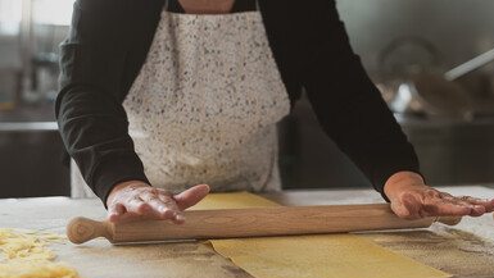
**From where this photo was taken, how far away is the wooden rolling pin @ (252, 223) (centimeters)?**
Around 165.0 cm.

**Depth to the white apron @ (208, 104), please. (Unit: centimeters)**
Around 206.7 cm.

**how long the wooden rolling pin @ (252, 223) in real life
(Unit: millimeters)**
Around 562 mm.

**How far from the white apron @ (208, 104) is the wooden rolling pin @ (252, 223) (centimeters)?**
Around 46.7 cm.

